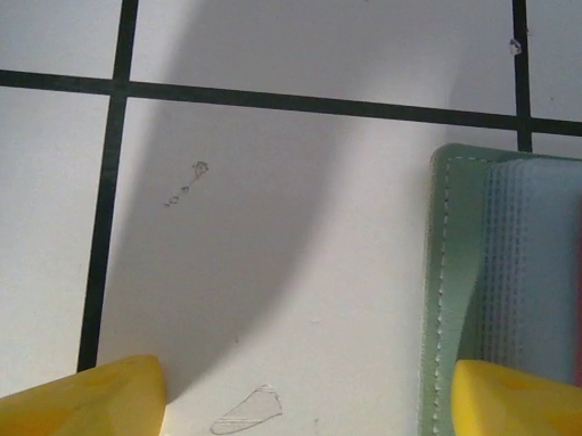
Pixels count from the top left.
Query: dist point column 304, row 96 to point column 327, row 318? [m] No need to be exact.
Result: about 0.05m
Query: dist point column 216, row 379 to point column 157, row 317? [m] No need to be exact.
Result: about 0.02m
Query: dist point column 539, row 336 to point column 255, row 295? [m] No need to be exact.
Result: about 0.06m
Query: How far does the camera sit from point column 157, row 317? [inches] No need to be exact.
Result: about 4in
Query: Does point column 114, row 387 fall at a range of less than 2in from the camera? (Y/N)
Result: N
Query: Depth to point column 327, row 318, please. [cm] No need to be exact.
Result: about 10cm
